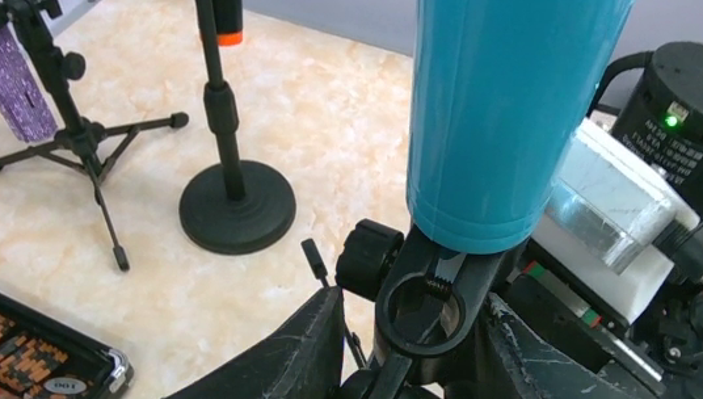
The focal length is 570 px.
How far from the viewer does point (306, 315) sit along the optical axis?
0.384 ft

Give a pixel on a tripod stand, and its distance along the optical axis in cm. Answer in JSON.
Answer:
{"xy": [64, 135], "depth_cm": 53.7}

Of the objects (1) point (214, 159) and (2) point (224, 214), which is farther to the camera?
(1) point (214, 159)

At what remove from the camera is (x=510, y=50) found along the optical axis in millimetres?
84

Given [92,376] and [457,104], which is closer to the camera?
[457,104]

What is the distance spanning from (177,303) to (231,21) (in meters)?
0.241

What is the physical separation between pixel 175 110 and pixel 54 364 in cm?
32.1

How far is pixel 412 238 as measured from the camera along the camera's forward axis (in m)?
0.126

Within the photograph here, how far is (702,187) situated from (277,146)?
1.580 ft

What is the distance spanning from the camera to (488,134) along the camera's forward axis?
0.096m

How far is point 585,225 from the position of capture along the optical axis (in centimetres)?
14.8

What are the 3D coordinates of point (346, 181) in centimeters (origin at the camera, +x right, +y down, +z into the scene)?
(-0.3, -1.8, 60.3)

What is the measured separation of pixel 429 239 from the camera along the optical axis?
0.408 feet

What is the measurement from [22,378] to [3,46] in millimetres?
270

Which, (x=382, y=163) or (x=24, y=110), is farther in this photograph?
(x=382, y=163)

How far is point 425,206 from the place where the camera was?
117mm

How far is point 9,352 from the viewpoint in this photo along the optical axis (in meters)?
0.434

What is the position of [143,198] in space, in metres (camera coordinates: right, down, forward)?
(-0.202, 0.000, 0.579)
